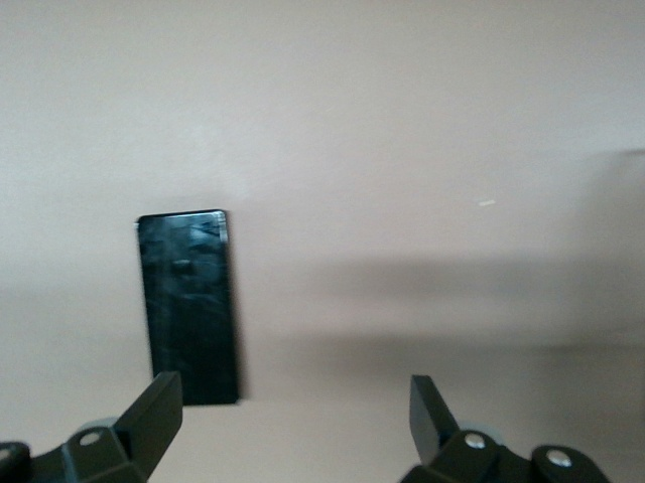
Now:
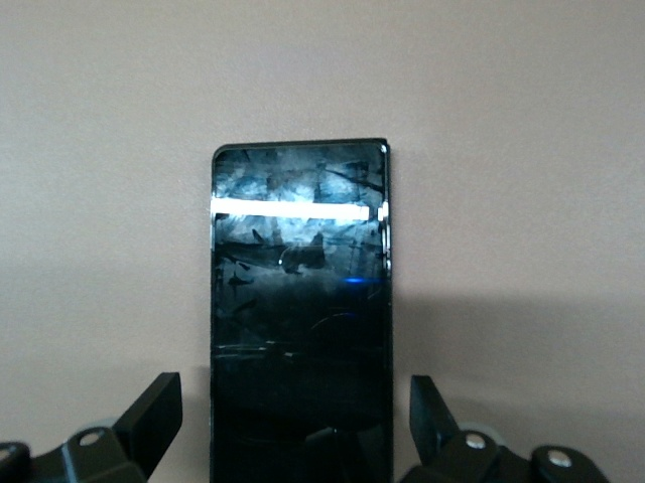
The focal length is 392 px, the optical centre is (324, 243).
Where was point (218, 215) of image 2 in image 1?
[137, 254]
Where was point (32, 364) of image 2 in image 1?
[49, 337]
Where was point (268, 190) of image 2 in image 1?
[165, 239]
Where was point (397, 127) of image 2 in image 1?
[229, 196]
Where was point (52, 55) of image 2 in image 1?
[35, 167]
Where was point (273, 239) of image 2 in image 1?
[166, 264]
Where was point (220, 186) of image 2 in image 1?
[136, 239]
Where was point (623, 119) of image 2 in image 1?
[338, 189]
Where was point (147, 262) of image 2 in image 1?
[104, 278]
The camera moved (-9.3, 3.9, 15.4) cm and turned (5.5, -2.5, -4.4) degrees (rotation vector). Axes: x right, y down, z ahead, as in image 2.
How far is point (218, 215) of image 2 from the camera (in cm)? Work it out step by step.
Same point in image 1: (137, 254)
Lens distortion: small
Corrected for the turn = (137, 254) rotated by (-5.5, 2.5, 4.4) degrees = (155, 278)
Shift in x = 155 - 218 = -63 px
Pixels from centre = 155 - 324 = -169 px
Depth = (focal length × move right - pixels from centre × move ahead) / shift = (392 × (-9.3) - (-169) × 15.4) / (-63) = (-3645.6 - (-2602.6)) / (-63) = -1043 / (-63) = 16.6 cm
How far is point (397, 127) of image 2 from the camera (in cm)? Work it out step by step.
Same point in image 1: (229, 196)
Lens distortion: small
Corrected for the turn = (229, 196) rotated by (-5.5, 2.5, 4.4) degrees = (250, 228)
Shift in x = 250 - 397 = -147 px
Pixels from centre = 250 - 324 = -74 px
Depth = (focal length × move right - pixels from centre × move ahead) / shift = (392 × (-9.3) - (-74) × 15.4) / (-147) = (-3645.6 - (-1139.6)) / (-147) = -2506 / (-147) = 17.0 cm
